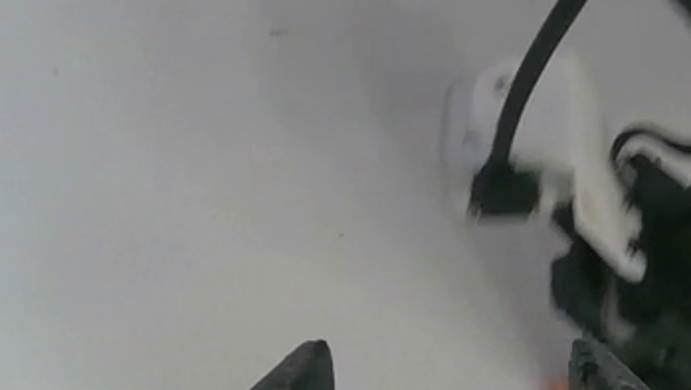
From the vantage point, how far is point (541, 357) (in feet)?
1.276

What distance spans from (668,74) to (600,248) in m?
0.246

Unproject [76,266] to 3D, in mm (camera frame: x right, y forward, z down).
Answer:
(-112, 376, 31)

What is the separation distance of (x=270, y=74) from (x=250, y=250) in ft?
0.312

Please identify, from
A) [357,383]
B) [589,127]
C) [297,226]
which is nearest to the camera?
[589,127]

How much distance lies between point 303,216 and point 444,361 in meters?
0.093

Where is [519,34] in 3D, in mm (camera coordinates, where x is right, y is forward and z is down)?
(98, 473, -89)

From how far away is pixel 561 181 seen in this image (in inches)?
10.36

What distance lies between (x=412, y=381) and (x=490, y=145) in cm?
14.9

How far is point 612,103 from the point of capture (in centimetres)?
46.3

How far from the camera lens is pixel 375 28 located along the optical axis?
45.8cm

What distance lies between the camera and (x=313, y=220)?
0.402 m

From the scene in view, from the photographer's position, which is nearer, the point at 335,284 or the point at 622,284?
the point at 622,284

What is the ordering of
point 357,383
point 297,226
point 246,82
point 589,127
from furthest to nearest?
point 246,82
point 297,226
point 357,383
point 589,127

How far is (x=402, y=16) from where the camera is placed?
0.465 meters

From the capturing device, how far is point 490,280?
1.320 feet

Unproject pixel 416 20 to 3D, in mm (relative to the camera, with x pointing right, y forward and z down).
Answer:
(40, 465, -93)

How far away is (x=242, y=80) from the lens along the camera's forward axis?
430 mm

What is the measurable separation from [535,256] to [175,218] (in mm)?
171

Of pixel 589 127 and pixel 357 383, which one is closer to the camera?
pixel 589 127

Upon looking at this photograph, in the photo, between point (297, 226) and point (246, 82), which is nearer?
point (297, 226)

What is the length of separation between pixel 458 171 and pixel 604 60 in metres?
0.241

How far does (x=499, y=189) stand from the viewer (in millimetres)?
266
